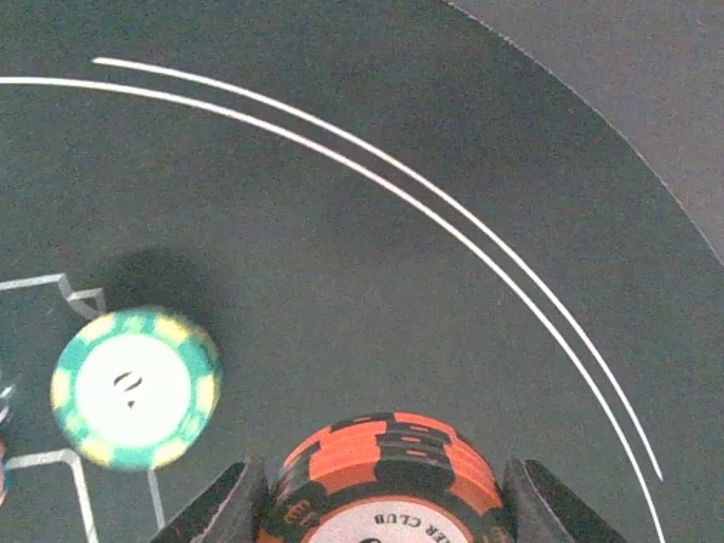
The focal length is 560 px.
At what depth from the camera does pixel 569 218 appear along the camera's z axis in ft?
0.532

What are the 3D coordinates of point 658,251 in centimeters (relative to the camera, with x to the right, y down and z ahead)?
(8.8, -0.6, 16.4)

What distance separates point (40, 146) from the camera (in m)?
0.154

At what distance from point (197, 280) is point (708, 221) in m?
0.152

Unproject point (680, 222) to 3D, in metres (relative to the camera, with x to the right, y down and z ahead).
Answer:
(0.094, -0.014, 0.164)

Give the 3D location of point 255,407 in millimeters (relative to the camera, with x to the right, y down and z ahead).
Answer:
(-30, 39, 160)

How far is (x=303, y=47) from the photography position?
15.6 cm

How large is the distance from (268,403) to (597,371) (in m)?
0.097

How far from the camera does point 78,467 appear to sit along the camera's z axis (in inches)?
6.21

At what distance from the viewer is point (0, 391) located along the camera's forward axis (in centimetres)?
15.5

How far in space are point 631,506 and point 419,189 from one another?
11.6 centimetres

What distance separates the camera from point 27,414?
15.6 cm

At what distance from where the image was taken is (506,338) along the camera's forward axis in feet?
0.533

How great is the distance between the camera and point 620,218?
0.163 metres

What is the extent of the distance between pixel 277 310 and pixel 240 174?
3.9 cm

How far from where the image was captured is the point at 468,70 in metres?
0.159

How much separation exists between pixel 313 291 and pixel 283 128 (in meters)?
0.046

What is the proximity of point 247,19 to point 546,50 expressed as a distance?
0.278ft
